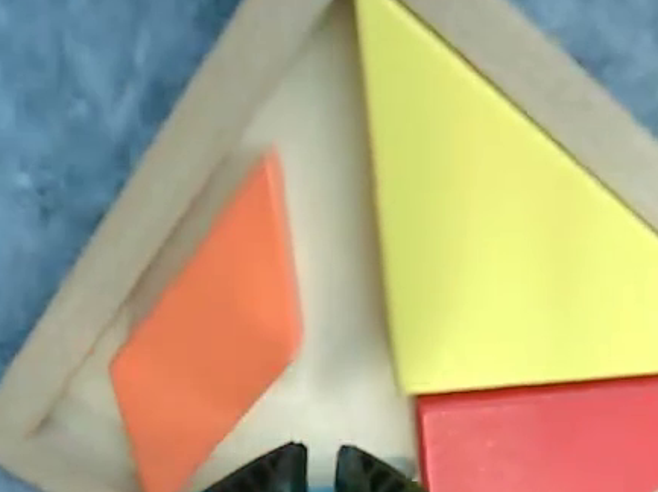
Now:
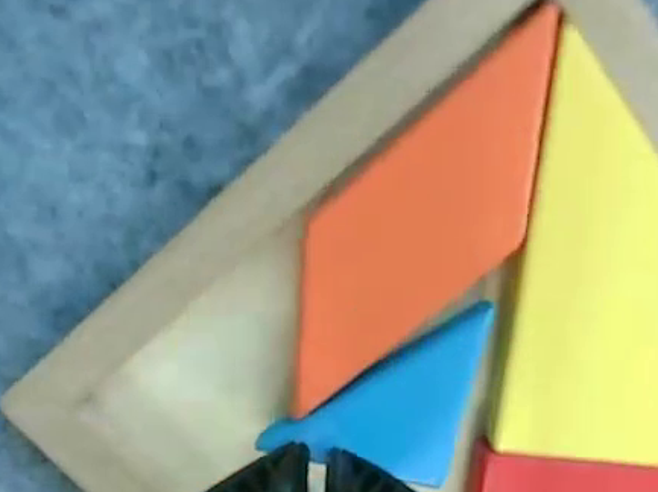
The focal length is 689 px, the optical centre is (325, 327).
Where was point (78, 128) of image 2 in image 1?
out of view
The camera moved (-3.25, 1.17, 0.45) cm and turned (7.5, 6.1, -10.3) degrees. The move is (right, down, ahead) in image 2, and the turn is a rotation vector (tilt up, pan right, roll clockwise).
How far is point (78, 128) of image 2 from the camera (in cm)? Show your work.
In image 1: out of view, so can't triangulate
Estimated depth ~ 11.9 cm
